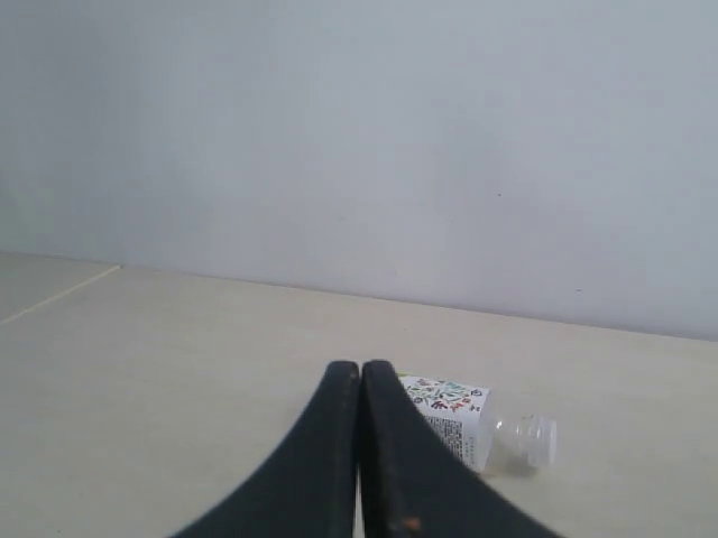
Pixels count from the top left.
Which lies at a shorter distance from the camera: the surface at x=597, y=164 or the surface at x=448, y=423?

The surface at x=448, y=423.

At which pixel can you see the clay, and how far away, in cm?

No clay in view.

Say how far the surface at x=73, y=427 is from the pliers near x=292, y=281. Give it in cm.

No pliers visible.

